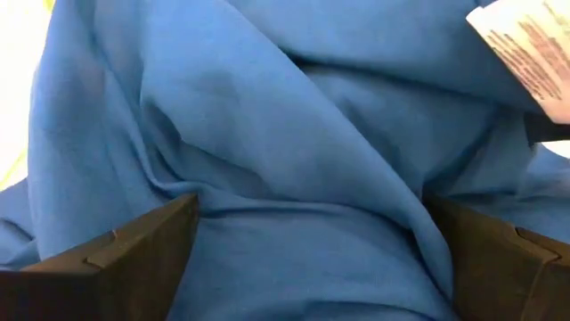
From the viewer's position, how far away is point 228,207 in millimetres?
101

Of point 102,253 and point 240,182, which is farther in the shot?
point 240,182

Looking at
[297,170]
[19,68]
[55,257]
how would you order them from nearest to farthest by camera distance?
[55,257] → [297,170] → [19,68]

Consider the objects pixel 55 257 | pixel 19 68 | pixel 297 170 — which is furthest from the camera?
pixel 19 68

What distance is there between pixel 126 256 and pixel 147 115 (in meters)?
0.060

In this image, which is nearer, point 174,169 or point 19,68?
point 174,169

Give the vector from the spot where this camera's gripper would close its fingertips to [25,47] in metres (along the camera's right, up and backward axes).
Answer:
(-0.275, 0.134, -0.187)

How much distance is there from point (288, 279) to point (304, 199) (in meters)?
0.025

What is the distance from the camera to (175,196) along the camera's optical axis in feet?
0.345

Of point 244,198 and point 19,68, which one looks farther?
point 19,68

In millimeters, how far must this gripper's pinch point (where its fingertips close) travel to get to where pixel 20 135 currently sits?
340

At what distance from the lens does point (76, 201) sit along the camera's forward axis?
0.097m

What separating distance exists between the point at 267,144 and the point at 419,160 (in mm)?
51

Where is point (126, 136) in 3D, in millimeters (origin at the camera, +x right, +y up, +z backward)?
(-60, 9, -111)

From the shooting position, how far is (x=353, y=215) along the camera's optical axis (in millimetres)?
96

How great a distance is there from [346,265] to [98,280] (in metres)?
0.065

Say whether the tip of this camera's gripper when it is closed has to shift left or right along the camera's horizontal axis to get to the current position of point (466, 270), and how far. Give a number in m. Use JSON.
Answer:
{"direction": "right", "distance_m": 0.040}

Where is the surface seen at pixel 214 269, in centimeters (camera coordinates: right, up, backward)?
(-2.2, -3.6, -9.4)

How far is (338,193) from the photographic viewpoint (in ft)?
0.305

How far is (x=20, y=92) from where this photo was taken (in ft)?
0.869

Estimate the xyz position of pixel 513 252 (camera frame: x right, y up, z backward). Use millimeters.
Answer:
(52, -21, -65)

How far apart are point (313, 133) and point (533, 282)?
2.47 inches

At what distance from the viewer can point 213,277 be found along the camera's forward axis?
0.093 metres

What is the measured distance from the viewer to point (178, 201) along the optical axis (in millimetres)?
97

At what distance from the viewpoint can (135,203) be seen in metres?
0.104

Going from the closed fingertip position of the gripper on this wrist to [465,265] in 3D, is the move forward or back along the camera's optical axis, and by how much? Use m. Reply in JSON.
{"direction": "back", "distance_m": 0.030}
